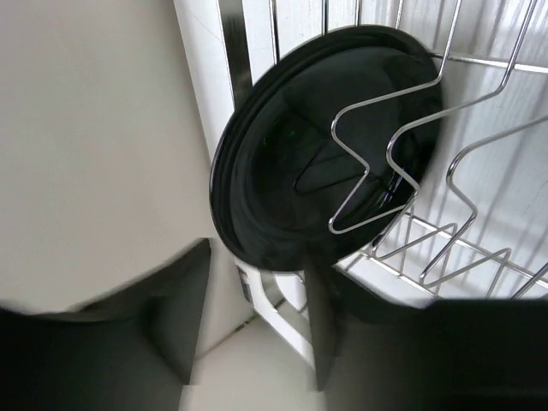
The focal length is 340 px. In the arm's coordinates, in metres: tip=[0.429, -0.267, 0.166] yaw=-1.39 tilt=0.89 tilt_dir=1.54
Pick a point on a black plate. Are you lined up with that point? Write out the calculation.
Black plate: pixel (282, 177)
Where the gripper would land if lowered straight down: (380, 171)
Error right in the picture: about -0.022 m
Error up in the picture: about 0.008 m
Picture right, in the arm's axes = (cos(yaw), sin(yaw)) = (cos(-1.39), sin(-1.39)) = (0.180, -0.984)
Picture up, in the arm's axes = (-sin(yaw), cos(yaw)) = (0.984, 0.180)
Move = error right * picture right + error up * picture up = -0.022 * (0.180, -0.984) + 0.008 * (0.984, 0.180) = (0.004, 0.023) m
New position = tip + move = (0.429, -0.267) + (0.004, 0.023) = (0.433, -0.244) m
Distance to move = sqrt(0.004^2 + 0.023^2) = 0.023 m
Lined up (within 0.02 m)? 0.023 >= 0.02, so no
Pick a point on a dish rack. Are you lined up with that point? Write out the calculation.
Dish rack: pixel (432, 256)
Where the gripper would land if lowered straight down: (380, 171)
Error right in the picture: about 0.029 m
Error up in the picture: about -0.097 m
Picture right, in the arm's axes = (cos(yaw), sin(yaw)) = (cos(-1.39), sin(-1.39)) = (0.180, -0.984)
Picture up, in the arm's axes = (-sin(yaw), cos(yaw)) = (0.984, 0.180)
Move = error right * picture right + error up * picture up = 0.029 * (0.180, -0.984) + (-0.097) * (0.984, 0.180) = (-0.090, -0.046) m
New position = tip + move = (0.429, -0.267) + (-0.090, -0.046) = (0.339, -0.313) m
Distance to move = sqrt((-0.090)^2 + (-0.046)^2) = 0.101 m
Lined up (within 0.02 m)? 0.101 >= 0.02, so no
